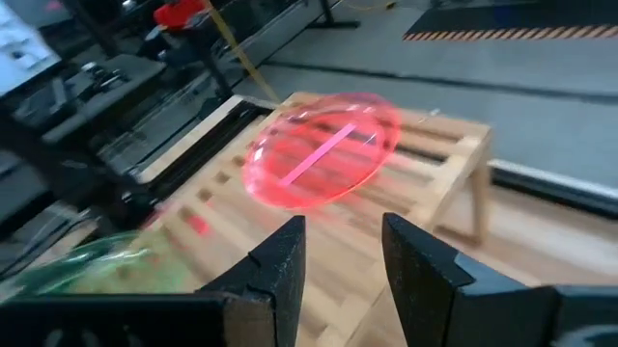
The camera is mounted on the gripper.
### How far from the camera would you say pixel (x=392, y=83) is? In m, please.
2.278 m

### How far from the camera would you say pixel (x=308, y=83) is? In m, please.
2.769 m

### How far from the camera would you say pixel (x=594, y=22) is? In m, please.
1.907 m

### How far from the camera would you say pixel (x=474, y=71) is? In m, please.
2.019 m

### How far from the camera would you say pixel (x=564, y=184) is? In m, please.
0.372 m

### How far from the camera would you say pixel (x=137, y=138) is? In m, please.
3.199 m

